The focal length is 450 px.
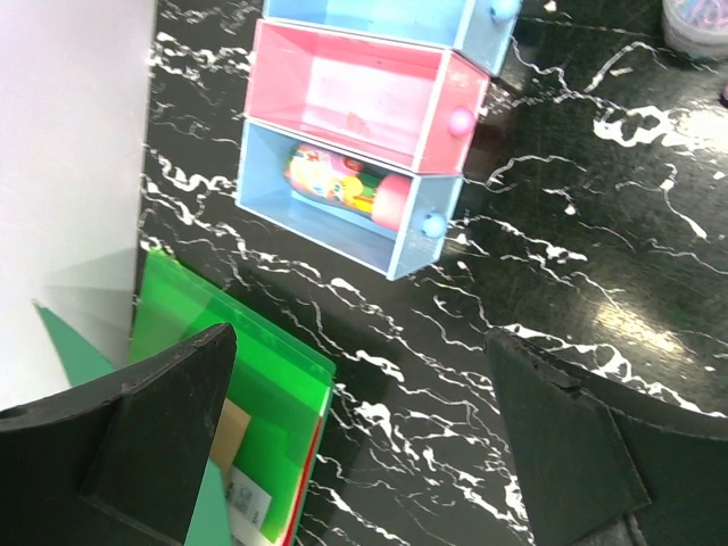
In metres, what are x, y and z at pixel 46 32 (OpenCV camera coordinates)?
(-0.316, -0.242, 0.435)

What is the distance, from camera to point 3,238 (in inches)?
18.44

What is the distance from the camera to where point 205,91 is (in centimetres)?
48.6

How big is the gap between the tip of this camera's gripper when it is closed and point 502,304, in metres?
0.22

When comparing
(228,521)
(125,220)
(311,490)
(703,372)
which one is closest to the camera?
(703,372)

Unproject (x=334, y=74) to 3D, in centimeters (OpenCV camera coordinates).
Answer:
(-2.7, -17.8, 38.8)

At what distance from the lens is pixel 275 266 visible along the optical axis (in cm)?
47.0

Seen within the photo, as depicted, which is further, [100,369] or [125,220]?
[125,220]

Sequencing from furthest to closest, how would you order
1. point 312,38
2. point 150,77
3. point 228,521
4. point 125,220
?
point 125,220 > point 150,77 > point 228,521 > point 312,38

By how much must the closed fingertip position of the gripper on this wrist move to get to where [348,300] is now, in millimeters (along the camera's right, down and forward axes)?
(-14, 3, 276)

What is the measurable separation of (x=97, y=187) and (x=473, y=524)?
0.55m

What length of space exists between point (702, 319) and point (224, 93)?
0.47 metres

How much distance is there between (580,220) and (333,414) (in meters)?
0.30

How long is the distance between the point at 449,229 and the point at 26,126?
44.0cm

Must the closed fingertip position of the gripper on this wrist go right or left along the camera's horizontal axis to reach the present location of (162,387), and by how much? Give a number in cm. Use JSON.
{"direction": "left", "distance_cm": 4.3}

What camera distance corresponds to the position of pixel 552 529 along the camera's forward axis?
0.326ft

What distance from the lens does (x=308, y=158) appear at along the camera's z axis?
0.37m

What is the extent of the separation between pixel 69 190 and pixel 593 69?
0.54 m

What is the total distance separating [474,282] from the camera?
355 mm

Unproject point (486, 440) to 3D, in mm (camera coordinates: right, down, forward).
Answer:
(102, 138, 372)

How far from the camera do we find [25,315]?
0.52m

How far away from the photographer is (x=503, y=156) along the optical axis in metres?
0.33

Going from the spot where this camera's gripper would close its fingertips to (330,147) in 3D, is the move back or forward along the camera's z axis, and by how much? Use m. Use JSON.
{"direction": "forward", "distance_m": 0.172}

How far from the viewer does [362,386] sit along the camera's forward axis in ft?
1.42

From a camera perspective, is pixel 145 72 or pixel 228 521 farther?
pixel 145 72
